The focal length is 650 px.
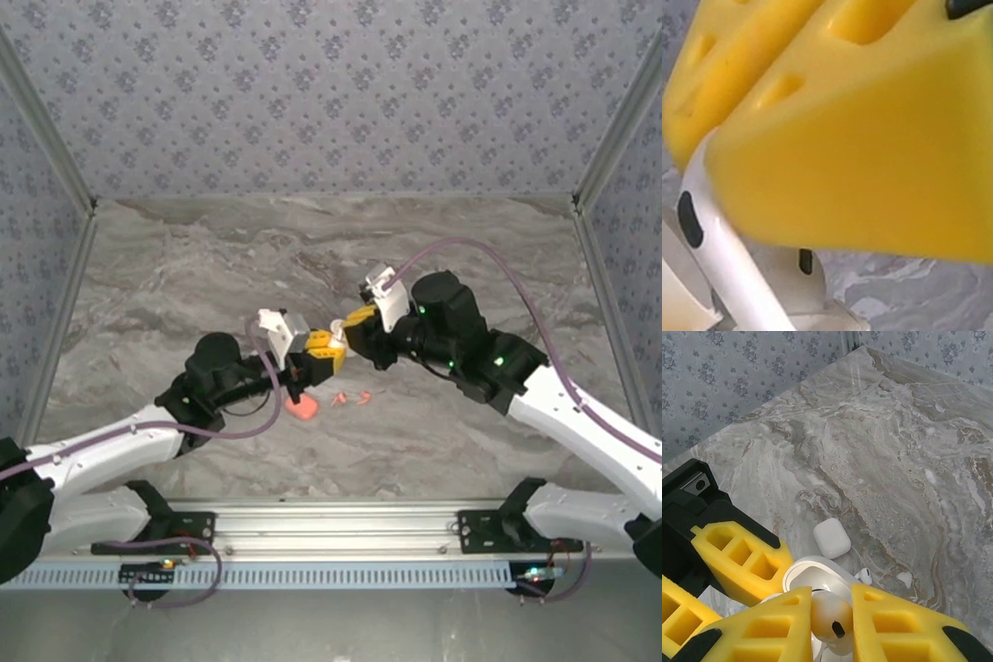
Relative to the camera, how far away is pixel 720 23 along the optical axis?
0.10m

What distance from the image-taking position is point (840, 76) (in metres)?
0.07

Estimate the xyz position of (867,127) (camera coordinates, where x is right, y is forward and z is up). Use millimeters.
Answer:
(4, 70, 4)

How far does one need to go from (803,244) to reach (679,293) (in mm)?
17

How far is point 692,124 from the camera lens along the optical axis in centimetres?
9.1

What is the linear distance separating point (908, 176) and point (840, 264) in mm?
449

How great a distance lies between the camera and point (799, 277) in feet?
0.29

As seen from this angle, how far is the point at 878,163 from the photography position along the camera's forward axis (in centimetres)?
7.3

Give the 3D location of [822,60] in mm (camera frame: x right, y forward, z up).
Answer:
(-1, 75, 12)

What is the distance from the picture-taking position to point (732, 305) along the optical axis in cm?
7.5

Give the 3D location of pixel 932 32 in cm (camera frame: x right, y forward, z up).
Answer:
(1.1, 6.6, 1.3)

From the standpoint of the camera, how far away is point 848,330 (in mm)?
76

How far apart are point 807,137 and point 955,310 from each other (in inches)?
17.72

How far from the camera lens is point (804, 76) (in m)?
0.08

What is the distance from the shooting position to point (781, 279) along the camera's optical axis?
0.09m

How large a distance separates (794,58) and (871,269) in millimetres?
453

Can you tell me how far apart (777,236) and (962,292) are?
18.14 inches
